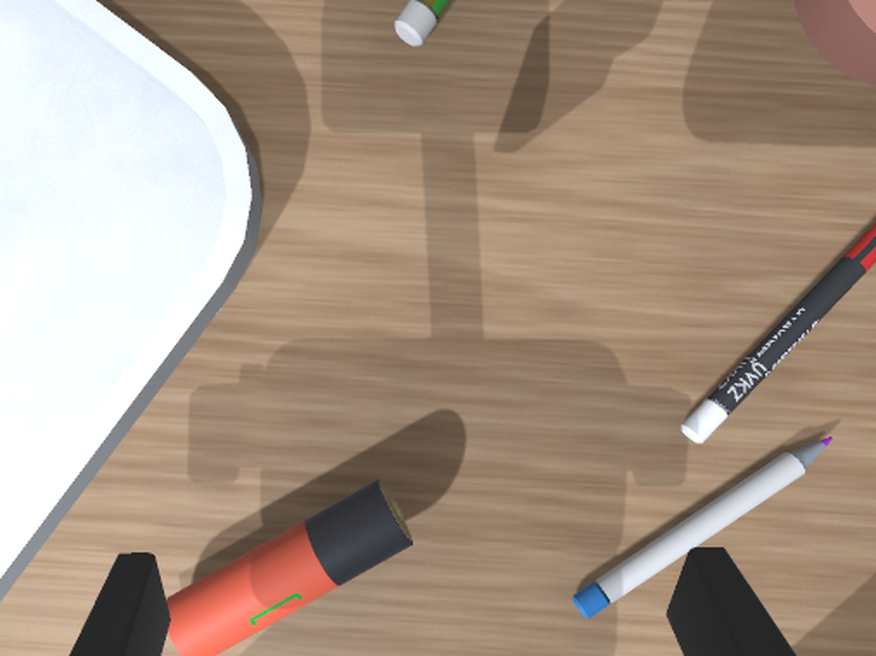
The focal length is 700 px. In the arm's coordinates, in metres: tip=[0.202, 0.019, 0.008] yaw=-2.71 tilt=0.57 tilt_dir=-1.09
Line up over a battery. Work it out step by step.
Battery: at (287, 574)
Going straight down, the gripper lands at: (407, 495)
Gap right in the picture ≈ -0.033 m
Gap up in the picture ≈ -0.018 m
Picture right, in the arm's axes = (cos(yaw), sin(yaw)) = (cos(-2.71), sin(-2.71)) = (-0.908, -0.418)
Picture up, in the arm's axes = (-sin(yaw), cos(yaw)) = (0.418, -0.908)
Move = gap right · picture right + gap up · picture up = -0.033 · (-0.908, -0.418) + (-0.018) · (0.418, -0.908) = (0.022, 0.030) m
Goal = tip + move = (0.202, 0.019) + (0.022, 0.030) = (0.224, 0.049) m
Length of the move = √(0.022² + 0.030²) = 0.037 m
Lined up to begin with (within 0.02 m)? 0.037 ≥ 0.02, so no
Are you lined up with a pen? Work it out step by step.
Pen: at (697, 529)
Going straight down, the gripper lands at: (407, 495)
Gap right in the picture ≈ 0.083 m
Gap up in the picture ≈ -0.009 m
Picture right, in the arm's axes = (cos(yaw), sin(yaw)) = (cos(-2.71), sin(-2.71)) = (-0.908, -0.418)
Picture up, in the arm's axes = (-sin(yaw), cos(yaw)) = (0.418, -0.908)
Move = gap right · picture right + gap up · picture up = 0.083 · (-0.908, -0.418) + (-0.009) · (0.418, -0.908) = (-0.079, -0.027) m
Goal = tip + move = (0.202, 0.019) + (-0.079, -0.027) = (0.123, -0.008) m
Length of the move = √((-0.079)² + (-0.027)²) = 0.083 m
Lined up (within 0.02 m)? 0.083 ≥ 0.02, so no
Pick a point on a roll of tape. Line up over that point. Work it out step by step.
Roll of tape: at (864, 16)
Going straight down, the gripper lands at: (407, 495)
Gap right in the picture ≈ 0.122 m
Gap up in the picture ≈ 0.132 m
Picture right, in the arm's axes = (cos(yaw), sin(yaw)) = (cos(-2.71), sin(-2.71)) = (-0.908, -0.418)
Picture up, in the arm's axes = (-sin(yaw), cos(yaw)) = (0.418, -0.908)
Move = gap right · picture right + gap up · picture up = 0.122 · (-0.908, -0.418) + 0.132 · (0.418, -0.908) = (-0.056, -0.171) m
Goal = tip + move = (0.202, 0.019) + (-0.056, -0.171) = (0.146, -0.152) m
Length of the move = √((-0.056)² + (-0.171)²) = 0.180 m
Lined up to begin with (within 0.02 m)? 0.180 ≥ 0.02, so no
